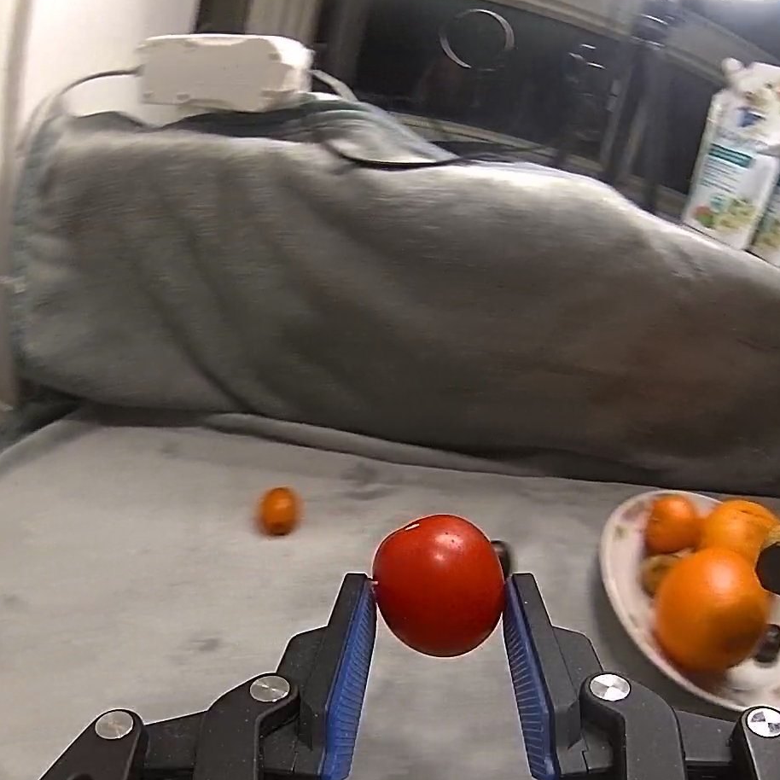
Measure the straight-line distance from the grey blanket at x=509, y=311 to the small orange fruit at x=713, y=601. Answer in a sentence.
The segment joining the grey blanket at x=509, y=311 and the small orange fruit at x=713, y=601 has a length of 19.9 centimeters.
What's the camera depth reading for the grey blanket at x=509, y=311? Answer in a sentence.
The estimated depth of the grey blanket at x=509, y=311 from the camera is 30.4 centimeters.
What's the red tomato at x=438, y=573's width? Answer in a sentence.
The width across the red tomato at x=438, y=573 works out to 2.9 centimeters.
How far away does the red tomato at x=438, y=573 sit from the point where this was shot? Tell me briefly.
The red tomato at x=438, y=573 sits 10.9 centimeters from the camera.
